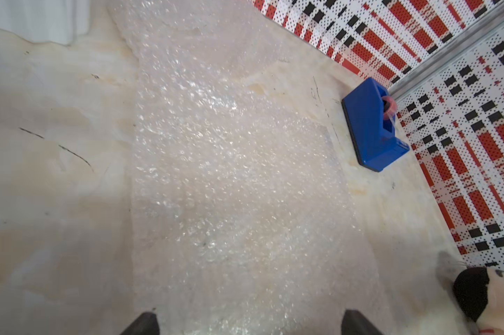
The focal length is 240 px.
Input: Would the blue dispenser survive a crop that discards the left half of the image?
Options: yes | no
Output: yes
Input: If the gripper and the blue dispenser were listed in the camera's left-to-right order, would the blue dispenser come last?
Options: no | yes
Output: yes
